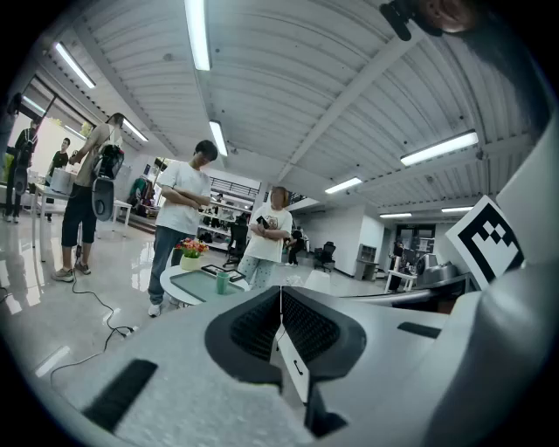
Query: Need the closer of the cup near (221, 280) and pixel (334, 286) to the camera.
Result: The closer one is the cup near (221, 280).
